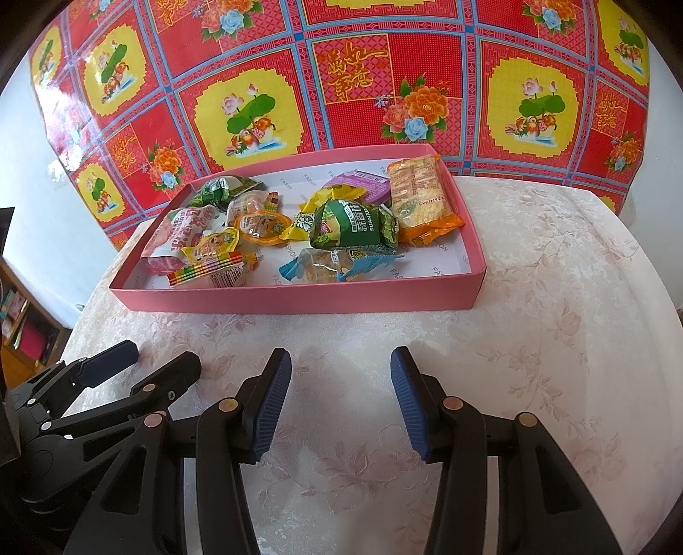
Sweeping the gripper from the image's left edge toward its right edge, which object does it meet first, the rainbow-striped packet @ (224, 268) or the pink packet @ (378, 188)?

The rainbow-striped packet.

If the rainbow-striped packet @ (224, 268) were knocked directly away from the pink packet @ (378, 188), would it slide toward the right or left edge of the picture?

Left.

